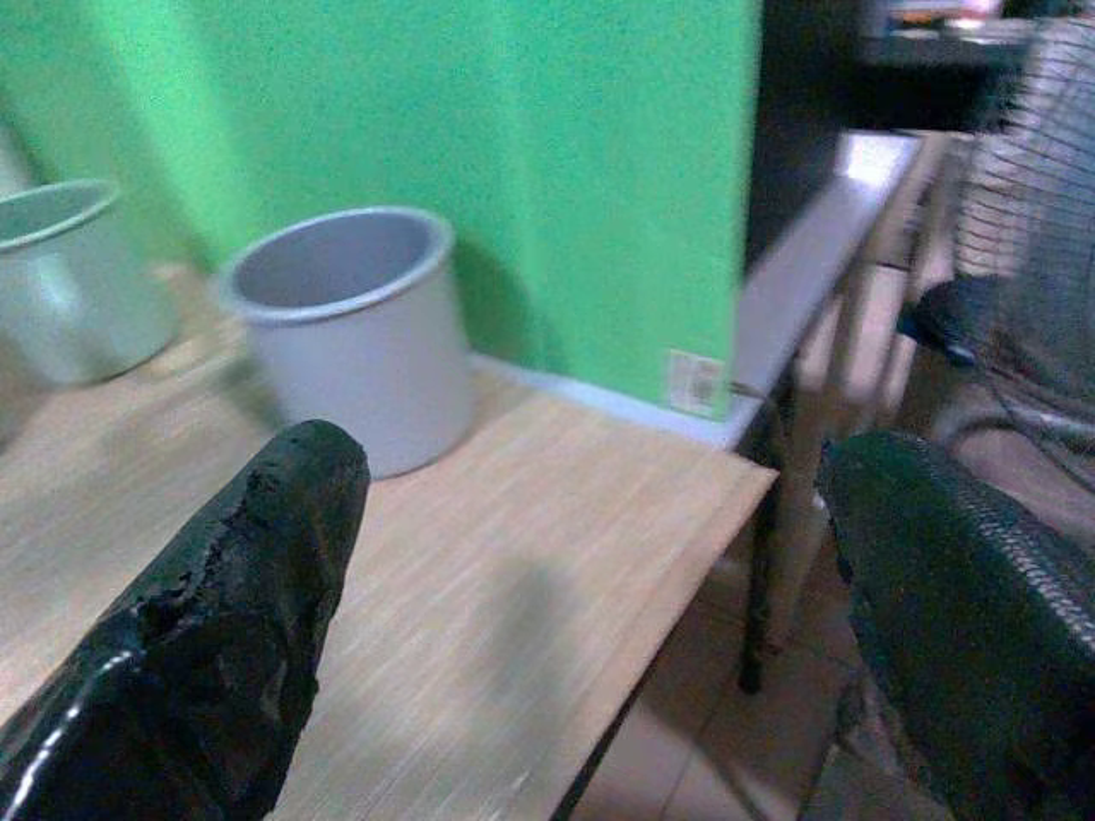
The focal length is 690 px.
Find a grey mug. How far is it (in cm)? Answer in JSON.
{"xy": [351, 334], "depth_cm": 21.6}
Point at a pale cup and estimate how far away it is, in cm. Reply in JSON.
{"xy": [60, 274], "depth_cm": 30.9}
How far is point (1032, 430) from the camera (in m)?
0.56
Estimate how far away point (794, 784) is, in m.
0.77
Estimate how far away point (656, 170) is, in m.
0.21
